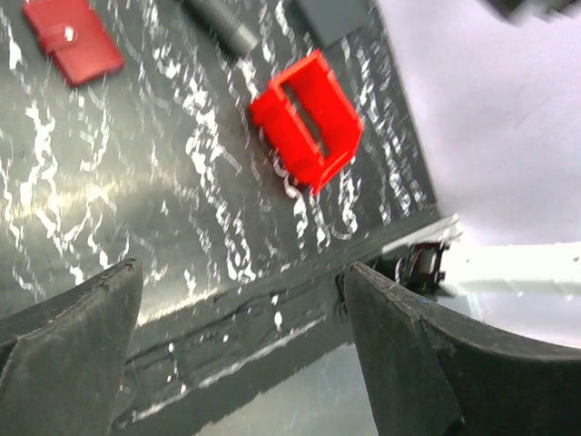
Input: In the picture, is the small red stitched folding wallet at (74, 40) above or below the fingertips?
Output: above
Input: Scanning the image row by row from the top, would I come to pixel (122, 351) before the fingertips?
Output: no
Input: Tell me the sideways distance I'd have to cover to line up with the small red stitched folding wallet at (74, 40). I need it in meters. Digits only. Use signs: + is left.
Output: +0.204
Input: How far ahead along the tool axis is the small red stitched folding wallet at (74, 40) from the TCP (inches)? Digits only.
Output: 15.0
